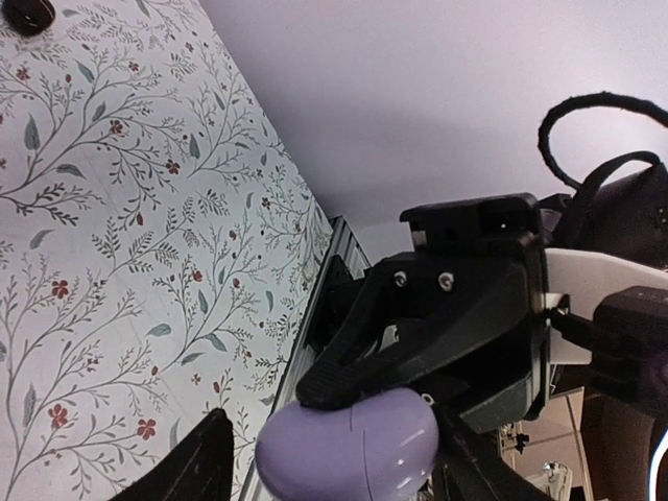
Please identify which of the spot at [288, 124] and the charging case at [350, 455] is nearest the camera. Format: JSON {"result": "charging case at [350, 455]"}
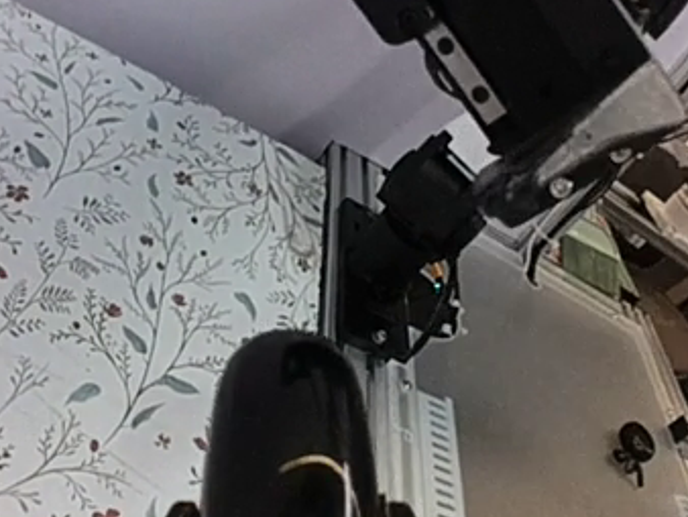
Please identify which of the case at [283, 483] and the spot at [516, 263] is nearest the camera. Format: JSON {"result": "case at [283, 483]"}
